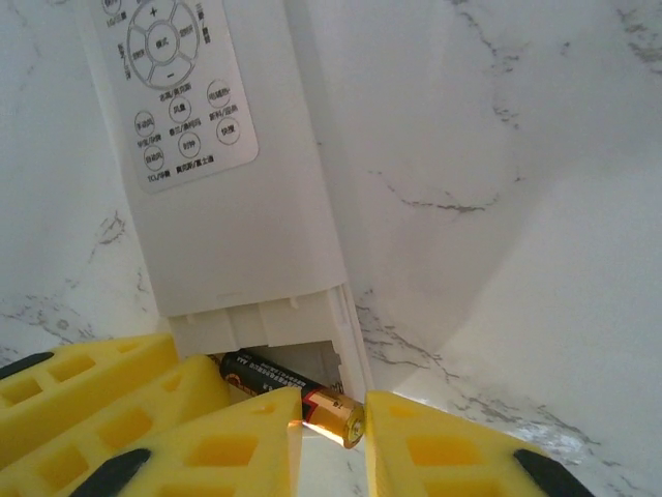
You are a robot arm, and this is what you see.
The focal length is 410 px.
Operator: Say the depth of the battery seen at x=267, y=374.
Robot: 10.5 cm
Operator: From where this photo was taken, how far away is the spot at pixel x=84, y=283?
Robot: 14.1 cm
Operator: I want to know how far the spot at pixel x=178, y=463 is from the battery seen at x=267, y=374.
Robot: 4.5 cm
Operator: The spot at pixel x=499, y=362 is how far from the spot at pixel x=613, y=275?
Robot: 3.2 cm
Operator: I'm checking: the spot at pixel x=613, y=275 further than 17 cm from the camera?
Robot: no
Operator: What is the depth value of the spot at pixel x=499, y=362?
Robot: 9.9 cm
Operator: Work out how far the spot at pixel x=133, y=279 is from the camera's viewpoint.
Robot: 13.3 cm
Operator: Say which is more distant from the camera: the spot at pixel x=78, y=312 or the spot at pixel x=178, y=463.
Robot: the spot at pixel x=78, y=312
